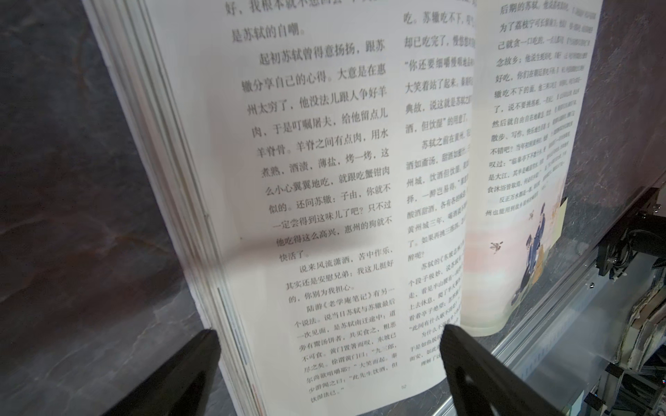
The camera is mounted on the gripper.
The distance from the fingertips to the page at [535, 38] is 18.7 centimetres.
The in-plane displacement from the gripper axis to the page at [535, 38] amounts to 11.7 centimetres right and 10.8 centimetres up.
